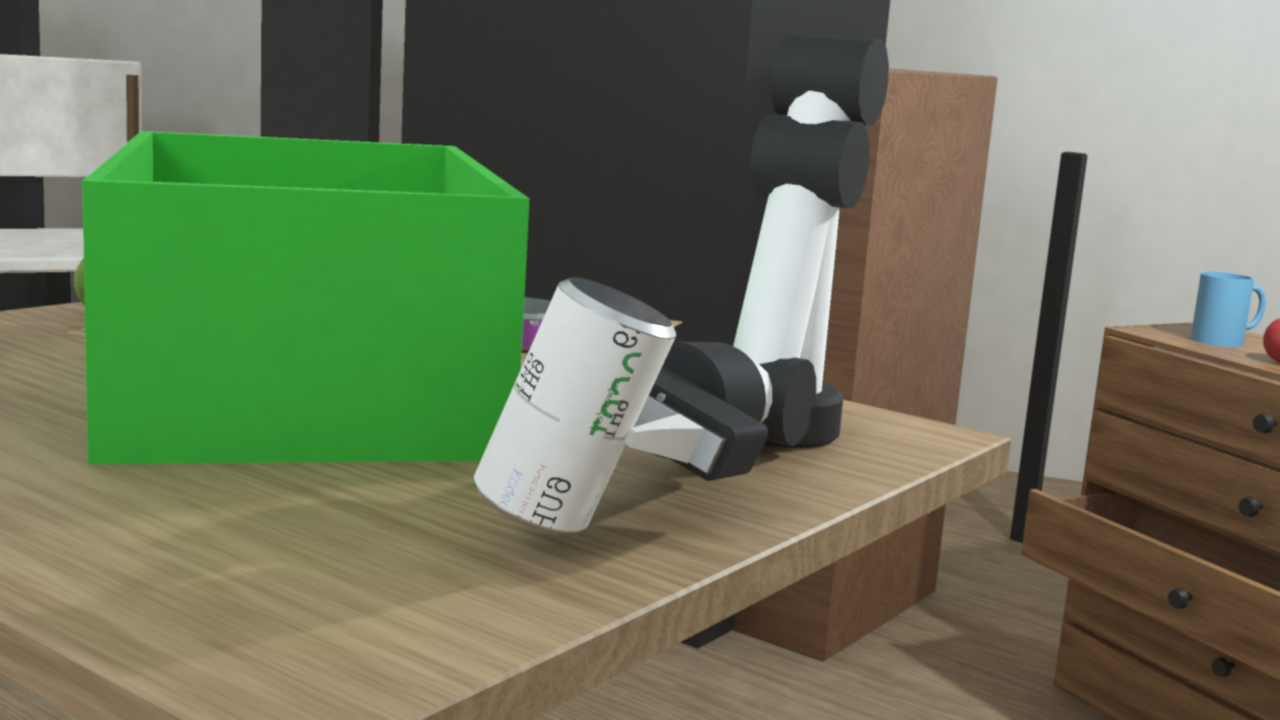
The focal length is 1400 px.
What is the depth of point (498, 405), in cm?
89.4
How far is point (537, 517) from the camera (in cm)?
71.3
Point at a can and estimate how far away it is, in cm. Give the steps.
Location: (573, 407)
Edges: (521, 524), (624, 293)
Size in the image = √((624 − 521)² + (524 − 293)²) = 253 px
Real size ≈ 13.0 cm
Depth = focal length × real size ÷ size in the image = 1400 × 13.0 ÷ 253 = 71.9 cm
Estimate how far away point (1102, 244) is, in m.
3.299
